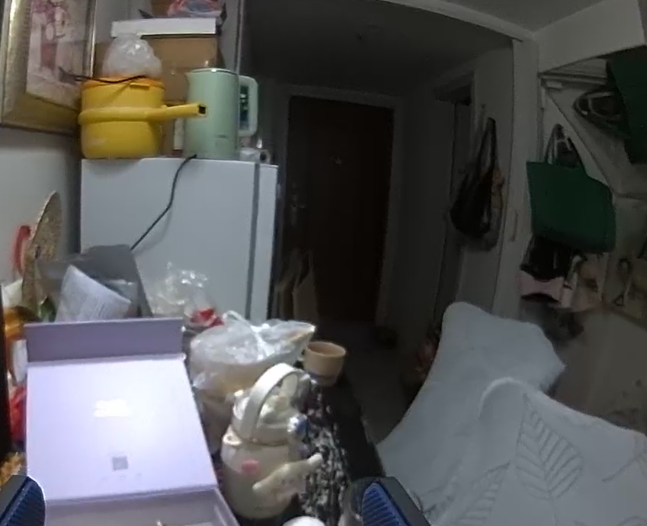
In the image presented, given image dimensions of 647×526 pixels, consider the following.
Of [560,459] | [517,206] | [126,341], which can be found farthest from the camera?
[517,206]

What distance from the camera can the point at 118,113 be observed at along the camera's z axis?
1.033 metres

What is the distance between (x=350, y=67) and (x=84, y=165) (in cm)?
249.2

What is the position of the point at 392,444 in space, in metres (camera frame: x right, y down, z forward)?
(0.183, 0.425, 1.076)

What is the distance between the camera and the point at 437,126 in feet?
11.245

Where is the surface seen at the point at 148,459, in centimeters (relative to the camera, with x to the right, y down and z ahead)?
(-20.0, 22.9, 48.7)

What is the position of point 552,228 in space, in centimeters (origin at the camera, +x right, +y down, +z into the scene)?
(96.0, -17.9, 179.0)

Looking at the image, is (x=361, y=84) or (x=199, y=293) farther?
(x=361, y=84)

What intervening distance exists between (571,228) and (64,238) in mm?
1868

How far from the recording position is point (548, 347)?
849mm

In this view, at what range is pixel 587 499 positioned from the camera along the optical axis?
44.0 centimetres

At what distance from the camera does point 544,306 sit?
1.992 meters

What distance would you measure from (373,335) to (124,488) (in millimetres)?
3604

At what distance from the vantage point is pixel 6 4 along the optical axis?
27.01 inches

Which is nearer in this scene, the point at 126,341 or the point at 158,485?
the point at 158,485

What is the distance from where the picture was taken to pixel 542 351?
33.28 inches

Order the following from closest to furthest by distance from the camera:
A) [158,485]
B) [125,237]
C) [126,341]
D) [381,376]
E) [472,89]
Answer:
[158,485] → [126,341] → [125,237] → [472,89] → [381,376]

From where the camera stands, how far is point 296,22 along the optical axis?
228.1cm

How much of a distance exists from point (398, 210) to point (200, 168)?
3.043 m

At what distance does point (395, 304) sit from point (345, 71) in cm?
191.5

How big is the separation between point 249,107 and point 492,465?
1058 mm

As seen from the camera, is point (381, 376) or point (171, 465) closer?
point (171, 465)

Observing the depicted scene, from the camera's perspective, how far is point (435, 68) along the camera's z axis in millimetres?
2839
